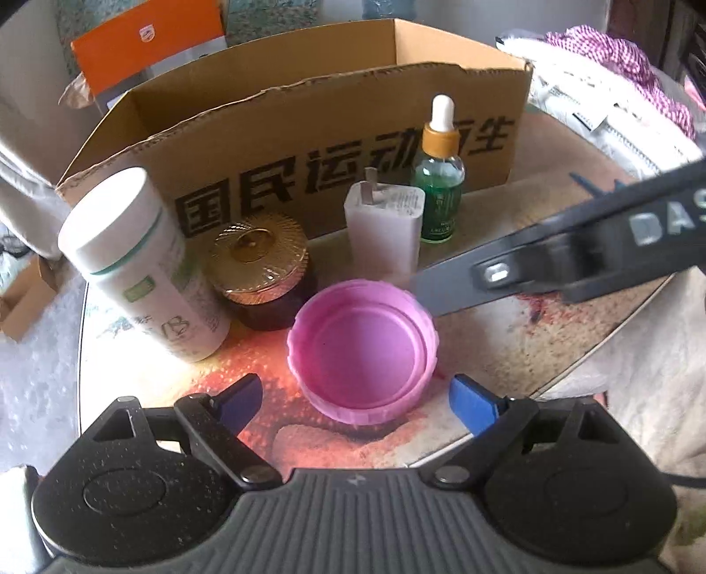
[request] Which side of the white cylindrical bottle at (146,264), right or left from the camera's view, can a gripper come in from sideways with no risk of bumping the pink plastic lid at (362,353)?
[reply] Left.
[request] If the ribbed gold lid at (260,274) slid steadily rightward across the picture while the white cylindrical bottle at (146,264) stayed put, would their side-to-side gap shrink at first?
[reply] No.
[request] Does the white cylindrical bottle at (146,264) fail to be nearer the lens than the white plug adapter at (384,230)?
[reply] No.
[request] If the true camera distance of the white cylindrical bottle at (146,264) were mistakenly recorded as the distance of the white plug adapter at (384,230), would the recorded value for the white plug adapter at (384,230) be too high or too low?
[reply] Too low.
